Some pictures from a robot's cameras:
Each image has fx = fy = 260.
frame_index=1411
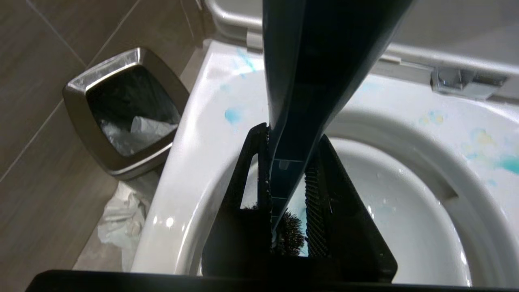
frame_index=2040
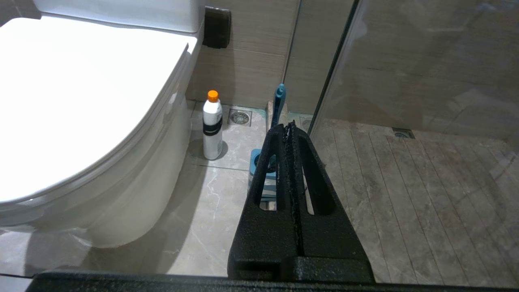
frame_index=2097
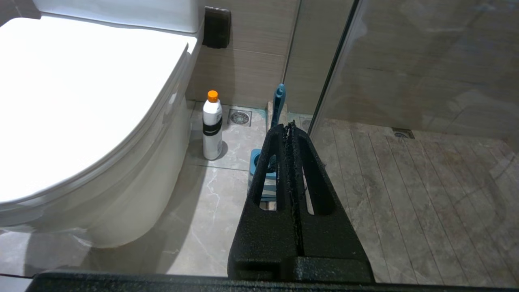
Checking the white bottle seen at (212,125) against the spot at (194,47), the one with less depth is the spot at (194,47).
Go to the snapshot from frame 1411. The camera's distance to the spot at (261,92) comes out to 277 mm.
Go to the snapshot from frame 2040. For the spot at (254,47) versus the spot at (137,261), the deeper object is the spot at (254,47).
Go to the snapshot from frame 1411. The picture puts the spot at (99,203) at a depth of 557 mm.
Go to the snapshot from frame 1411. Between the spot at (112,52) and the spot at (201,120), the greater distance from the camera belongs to the spot at (112,52).
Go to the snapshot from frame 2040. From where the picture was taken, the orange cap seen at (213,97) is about 740 mm away.
